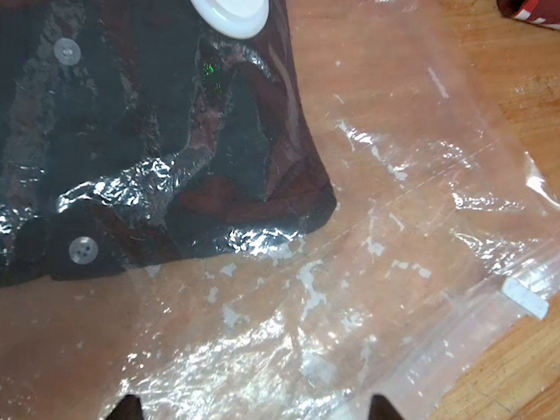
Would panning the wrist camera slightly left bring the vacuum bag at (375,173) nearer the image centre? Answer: no
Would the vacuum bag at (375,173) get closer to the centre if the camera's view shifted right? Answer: yes
